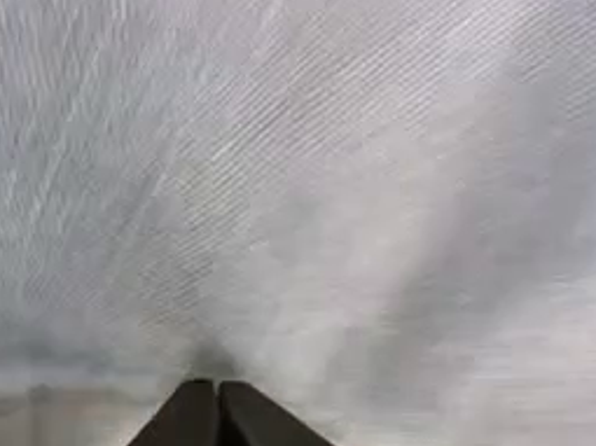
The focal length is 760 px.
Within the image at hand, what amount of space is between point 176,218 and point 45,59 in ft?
0.091

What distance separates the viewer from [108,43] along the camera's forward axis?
93mm

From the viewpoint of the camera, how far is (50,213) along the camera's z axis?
9.7 centimetres

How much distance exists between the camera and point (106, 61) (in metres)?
0.093

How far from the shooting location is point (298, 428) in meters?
0.088

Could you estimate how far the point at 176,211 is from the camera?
0.104 metres

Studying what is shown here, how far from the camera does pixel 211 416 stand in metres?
0.090

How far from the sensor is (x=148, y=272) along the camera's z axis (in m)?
0.106

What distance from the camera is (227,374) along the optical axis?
0.116 metres

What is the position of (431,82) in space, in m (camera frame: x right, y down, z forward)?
(0.017, -0.019, 0.112)

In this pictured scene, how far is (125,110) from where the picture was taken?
0.317 feet

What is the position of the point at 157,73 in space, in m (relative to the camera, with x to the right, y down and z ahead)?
(-0.018, -0.019, 0.097)

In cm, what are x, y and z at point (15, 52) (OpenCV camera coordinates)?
(-3.4, -2.1, 8.8)
